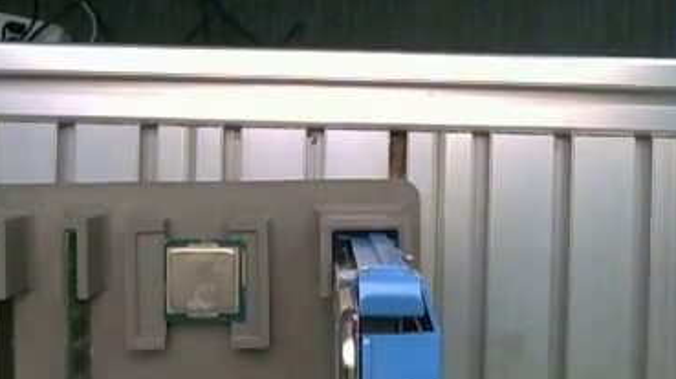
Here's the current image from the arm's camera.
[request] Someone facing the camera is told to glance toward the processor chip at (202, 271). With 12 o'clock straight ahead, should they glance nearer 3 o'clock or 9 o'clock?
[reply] 3 o'clock
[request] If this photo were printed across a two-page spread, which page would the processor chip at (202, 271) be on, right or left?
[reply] left
